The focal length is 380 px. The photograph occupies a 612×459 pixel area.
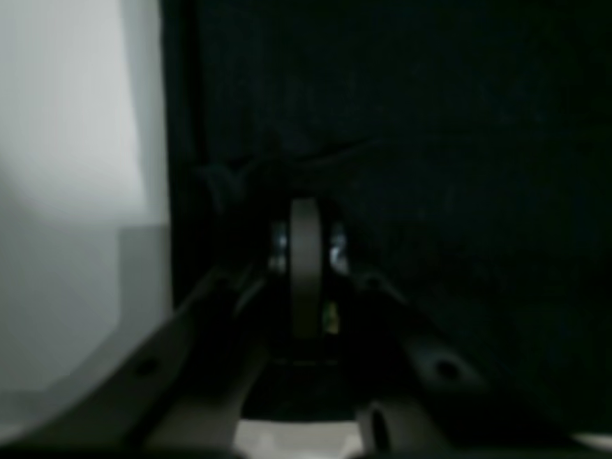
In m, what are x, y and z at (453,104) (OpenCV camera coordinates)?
(0.046, -0.039, 0.118)

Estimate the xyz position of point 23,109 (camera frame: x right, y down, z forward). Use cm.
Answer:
(-8.5, -3.6, 11.1)

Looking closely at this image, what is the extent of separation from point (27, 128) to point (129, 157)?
33 mm

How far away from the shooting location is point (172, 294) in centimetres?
12.3

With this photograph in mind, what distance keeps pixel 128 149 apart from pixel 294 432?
10.5 cm

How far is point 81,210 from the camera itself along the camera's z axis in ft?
0.387

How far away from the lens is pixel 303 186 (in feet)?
0.376

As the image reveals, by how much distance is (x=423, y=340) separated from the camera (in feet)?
0.229

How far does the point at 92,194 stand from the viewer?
11.6cm

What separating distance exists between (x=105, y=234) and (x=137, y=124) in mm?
37

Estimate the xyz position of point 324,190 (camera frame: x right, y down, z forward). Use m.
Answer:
(0.006, -0.012, 0.115)

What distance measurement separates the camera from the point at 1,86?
11.0 centimetres

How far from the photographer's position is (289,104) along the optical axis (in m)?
0.117

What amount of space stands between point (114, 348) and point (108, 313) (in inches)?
0.53

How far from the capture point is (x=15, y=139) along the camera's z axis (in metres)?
0.114

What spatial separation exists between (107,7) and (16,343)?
120mm

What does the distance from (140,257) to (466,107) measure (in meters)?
0.113

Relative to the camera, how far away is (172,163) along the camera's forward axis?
0.112 meters
